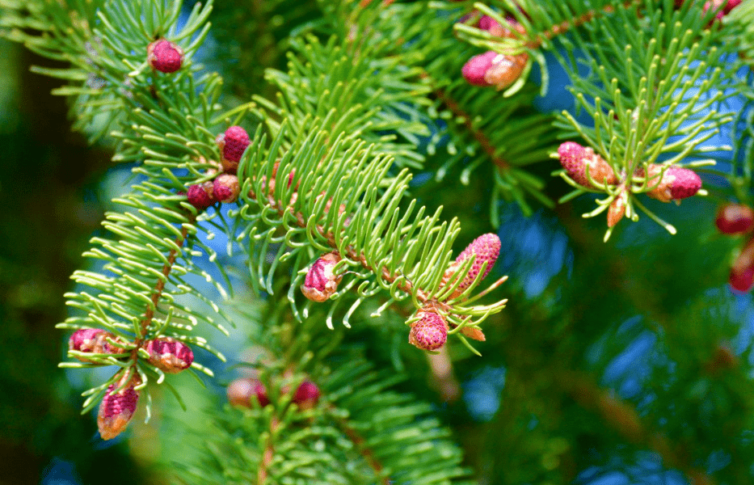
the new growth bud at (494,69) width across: 1.1 centimeters
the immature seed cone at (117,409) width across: 0.8 centimeters
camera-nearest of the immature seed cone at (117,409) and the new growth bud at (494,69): the immature seed cone
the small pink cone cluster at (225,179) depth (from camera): 23.9 centimeters
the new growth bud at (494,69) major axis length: 1.8 centimeters
